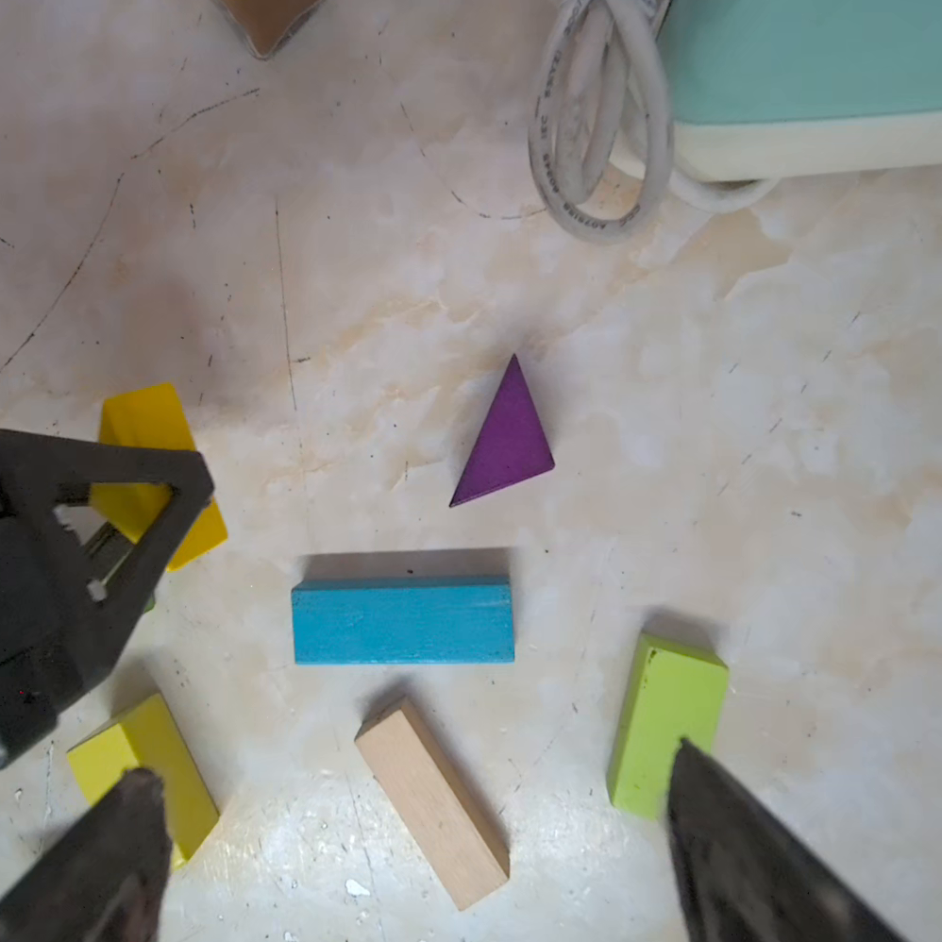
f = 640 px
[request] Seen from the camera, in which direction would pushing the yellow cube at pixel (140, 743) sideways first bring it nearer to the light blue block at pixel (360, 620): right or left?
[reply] right
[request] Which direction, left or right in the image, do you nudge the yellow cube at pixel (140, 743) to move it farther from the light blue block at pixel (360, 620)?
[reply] left
